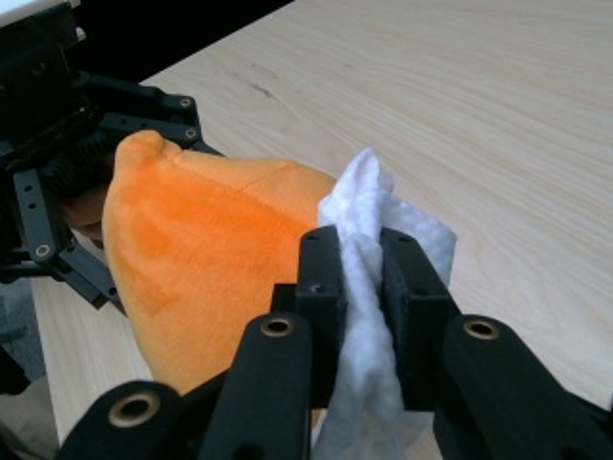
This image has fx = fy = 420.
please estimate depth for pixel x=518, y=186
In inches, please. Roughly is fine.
Close to 10in.

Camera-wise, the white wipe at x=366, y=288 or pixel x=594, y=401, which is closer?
The white wipe at x=366, y=288 is closer to the camera.

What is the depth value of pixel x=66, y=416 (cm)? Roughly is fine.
Looks like 23cm.

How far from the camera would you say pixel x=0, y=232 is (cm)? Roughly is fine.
I'd say 17cm.

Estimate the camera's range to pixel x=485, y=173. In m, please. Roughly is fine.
Approximately 0.27m.

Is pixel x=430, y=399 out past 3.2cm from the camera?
yes

